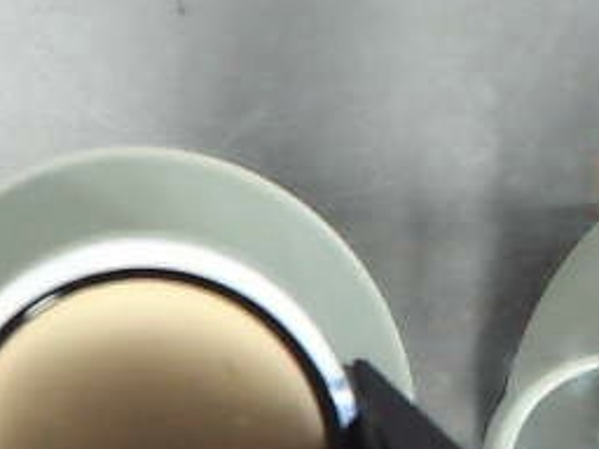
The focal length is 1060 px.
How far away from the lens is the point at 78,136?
411 mm

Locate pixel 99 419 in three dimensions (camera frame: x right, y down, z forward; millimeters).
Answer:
(-20, 19, 106)

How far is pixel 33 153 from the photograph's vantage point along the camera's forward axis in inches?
16.01

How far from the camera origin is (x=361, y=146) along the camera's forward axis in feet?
1.393

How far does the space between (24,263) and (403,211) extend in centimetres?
31.2

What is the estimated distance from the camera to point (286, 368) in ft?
0.359

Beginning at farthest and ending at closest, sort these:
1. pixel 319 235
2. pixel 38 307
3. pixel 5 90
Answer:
pixel 5 90
pixel 319 235
pixel 38 307

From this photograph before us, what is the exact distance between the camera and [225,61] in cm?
42.4

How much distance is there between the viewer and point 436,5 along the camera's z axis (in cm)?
44.3

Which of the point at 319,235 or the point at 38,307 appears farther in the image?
the point at 319,235

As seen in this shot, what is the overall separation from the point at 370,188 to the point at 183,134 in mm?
76

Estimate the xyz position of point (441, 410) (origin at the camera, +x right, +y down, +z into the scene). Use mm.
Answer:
(52, 69, 415)

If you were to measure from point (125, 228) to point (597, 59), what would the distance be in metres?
0.362

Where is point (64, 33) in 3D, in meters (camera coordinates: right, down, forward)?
(-0.094, -0.076, 0.414)

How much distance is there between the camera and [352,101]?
0.428 meters

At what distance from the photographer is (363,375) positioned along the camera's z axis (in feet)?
0.404

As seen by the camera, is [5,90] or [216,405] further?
[5,90]

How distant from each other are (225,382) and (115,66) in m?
0.324

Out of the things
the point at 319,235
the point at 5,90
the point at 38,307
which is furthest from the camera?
the point at 5,90

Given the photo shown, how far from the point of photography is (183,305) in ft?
0.354

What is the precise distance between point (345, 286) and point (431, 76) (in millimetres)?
305
